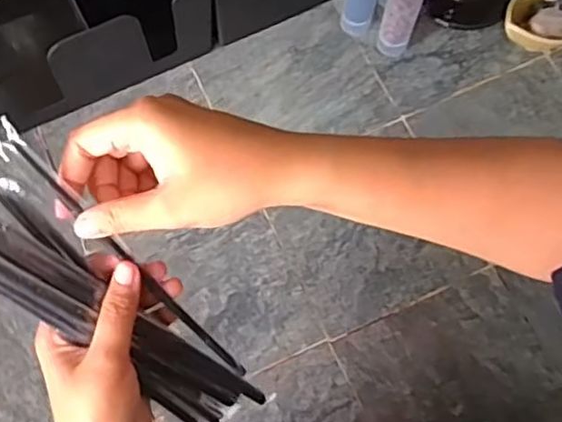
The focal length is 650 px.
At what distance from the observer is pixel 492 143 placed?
0.351 m

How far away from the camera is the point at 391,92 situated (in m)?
0.599

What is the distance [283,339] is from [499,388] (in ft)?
0.562

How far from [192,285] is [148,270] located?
171 mm

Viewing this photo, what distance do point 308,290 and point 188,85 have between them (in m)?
0.218

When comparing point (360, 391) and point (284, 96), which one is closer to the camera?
point (360, 391)

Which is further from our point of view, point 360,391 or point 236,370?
point 360,391

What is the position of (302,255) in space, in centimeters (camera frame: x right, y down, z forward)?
(1.8, 3.7, 54.1)

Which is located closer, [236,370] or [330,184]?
[330,184]

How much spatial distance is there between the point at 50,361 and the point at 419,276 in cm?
30.8

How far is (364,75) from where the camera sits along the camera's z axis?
605 millimetres

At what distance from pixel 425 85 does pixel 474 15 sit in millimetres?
82

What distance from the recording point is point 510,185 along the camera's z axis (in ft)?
1.131

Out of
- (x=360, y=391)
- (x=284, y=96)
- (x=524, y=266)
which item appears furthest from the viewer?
(x=284, y=96)

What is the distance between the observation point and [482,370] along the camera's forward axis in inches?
20.35

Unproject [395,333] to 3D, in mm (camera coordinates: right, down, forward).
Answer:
(91, 97, 523)

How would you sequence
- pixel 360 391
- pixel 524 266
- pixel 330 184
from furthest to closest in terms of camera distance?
1. pixel 360 391
2. pixel 524 266
3. pixel 330 184

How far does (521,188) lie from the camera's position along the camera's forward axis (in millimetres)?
345

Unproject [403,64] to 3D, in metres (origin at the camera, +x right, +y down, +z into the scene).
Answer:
(0.112, -0.134, 0.608)

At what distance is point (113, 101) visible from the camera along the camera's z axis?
0.583 meters

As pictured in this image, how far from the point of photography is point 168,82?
0.599 m

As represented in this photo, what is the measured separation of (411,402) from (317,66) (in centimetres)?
30.6

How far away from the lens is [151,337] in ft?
1.209
